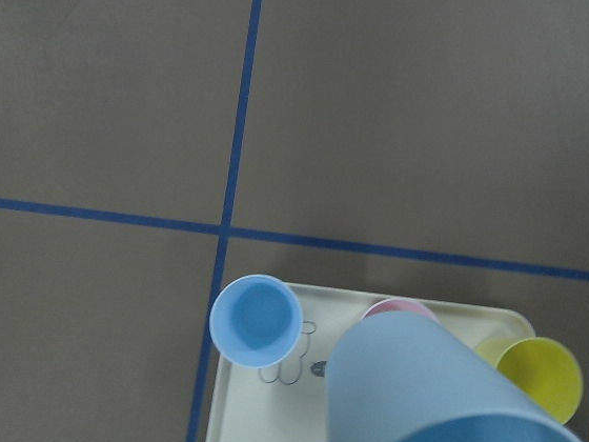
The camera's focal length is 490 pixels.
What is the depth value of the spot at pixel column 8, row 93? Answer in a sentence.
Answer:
The range from the camera to the spot at pixel column 8, row 93 is 20.1 inches.
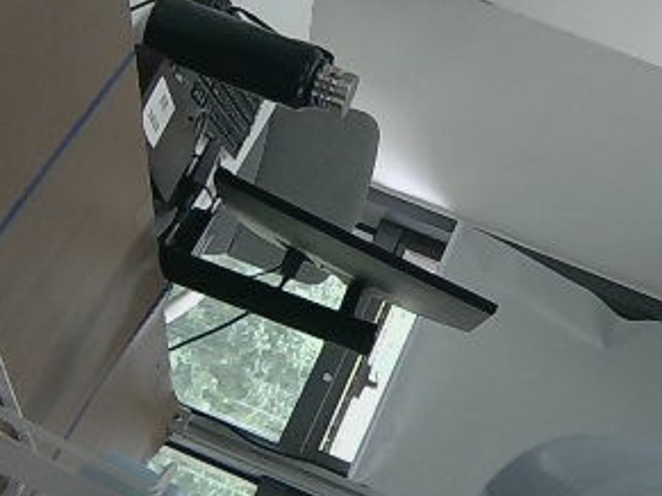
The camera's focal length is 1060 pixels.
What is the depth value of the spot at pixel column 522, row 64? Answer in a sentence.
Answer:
The range from the camera to the spot at pixel column 522, row 64 is 97.7 inches.
